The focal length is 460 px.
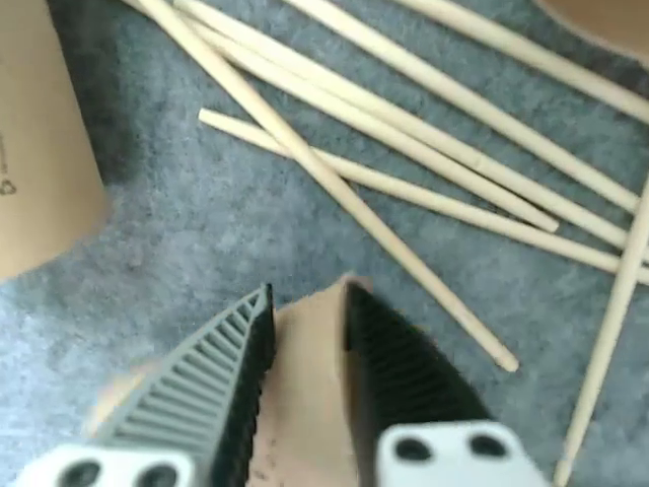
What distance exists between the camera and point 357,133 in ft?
0.47

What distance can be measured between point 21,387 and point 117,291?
0.06m

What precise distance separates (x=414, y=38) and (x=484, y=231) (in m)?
0.07

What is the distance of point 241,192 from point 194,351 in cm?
6.2

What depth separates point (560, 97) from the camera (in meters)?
0.14

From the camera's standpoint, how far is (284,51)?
131 mm

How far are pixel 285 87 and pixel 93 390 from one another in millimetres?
130

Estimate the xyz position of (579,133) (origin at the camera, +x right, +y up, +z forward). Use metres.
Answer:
(0.082, 0.036, 0.147)

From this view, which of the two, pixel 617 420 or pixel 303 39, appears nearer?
pixel 303 39

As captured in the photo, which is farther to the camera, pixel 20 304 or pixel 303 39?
pixel 20 304

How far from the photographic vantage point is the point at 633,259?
15.3cm

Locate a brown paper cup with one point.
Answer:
[304,370]

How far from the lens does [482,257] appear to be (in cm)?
16.0

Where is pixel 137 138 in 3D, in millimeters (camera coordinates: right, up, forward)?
(-57, 33, 141)

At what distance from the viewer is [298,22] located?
0.13 m

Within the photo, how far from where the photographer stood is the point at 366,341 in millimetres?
105

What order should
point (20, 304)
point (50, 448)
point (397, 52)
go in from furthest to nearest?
point (50, 448)
point (20, 304)
point (397, 52)

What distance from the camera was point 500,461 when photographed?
2.87 inches
